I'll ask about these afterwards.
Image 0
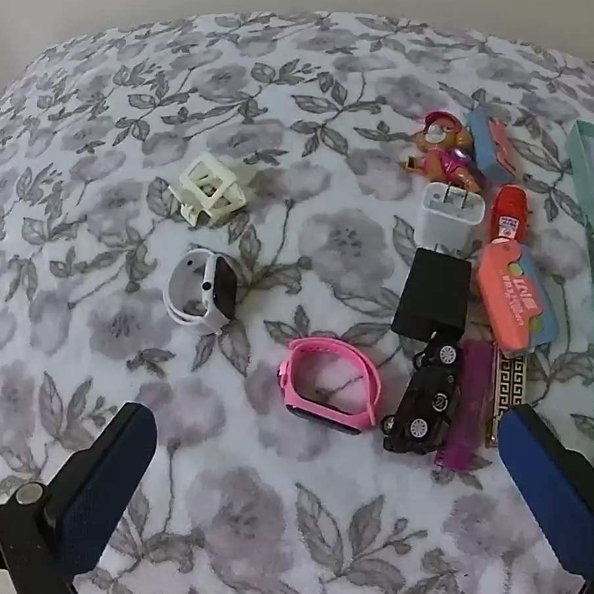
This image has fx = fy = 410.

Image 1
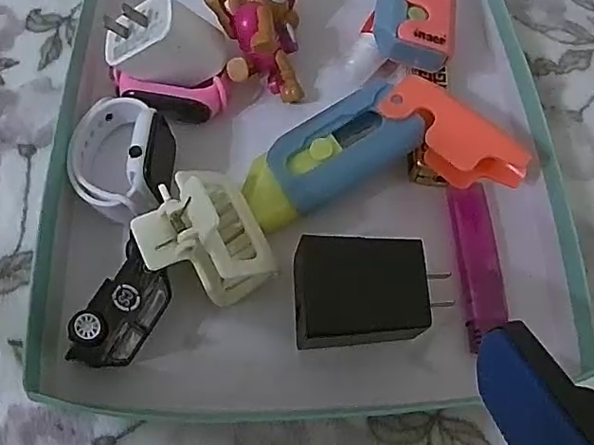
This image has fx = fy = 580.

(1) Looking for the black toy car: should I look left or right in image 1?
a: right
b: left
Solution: b: left
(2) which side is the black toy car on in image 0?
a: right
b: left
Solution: a: right
